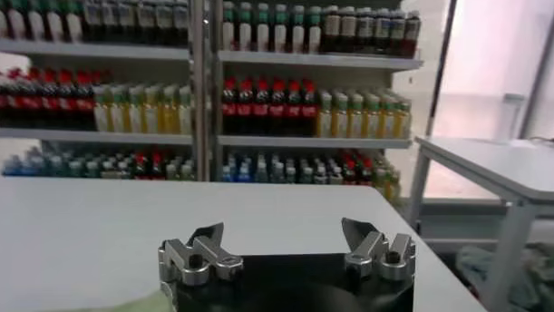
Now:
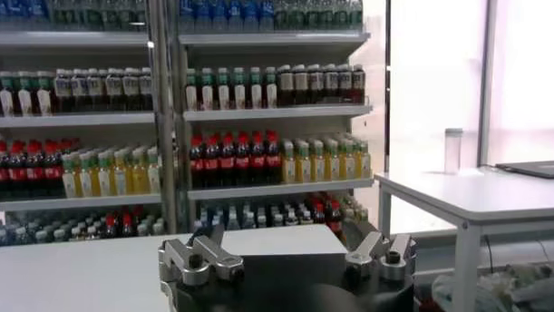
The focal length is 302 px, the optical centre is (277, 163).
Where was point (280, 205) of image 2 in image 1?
[310, 158]
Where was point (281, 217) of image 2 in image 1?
[310, 170]
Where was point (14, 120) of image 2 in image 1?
[44, 45]
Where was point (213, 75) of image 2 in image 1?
[252, 11]
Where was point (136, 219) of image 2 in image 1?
[165, 158]
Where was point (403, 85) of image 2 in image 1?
[456, 40]
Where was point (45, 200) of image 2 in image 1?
[78, 132]
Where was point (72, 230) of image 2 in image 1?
[104, 164]
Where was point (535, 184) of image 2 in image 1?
out of view
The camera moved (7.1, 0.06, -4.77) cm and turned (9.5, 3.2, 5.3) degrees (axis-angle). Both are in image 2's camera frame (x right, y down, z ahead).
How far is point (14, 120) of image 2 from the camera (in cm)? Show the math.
Same point in image 1: (44, 45)
Lens distortion: small
With the camera's turn undone = (44, 45) rotated by (-9.5, -3.2, -5.3) degrees = (19, 118)
Shift in x = 19 - 14 = 5 px, too small to triangulate
Estimated depth: about 124.3 cm
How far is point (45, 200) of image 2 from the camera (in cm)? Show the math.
Same point in image 1: (78, 132)
Lens distortion: small
With the camera's turn undone = (78, 132) rotated by (-9.5, -3.2, -5.3) degrees = (53, 202)
Shift in x = 53 - 45 = 8 px, too small to triangulate
Estimated depth: about 126.8 cm
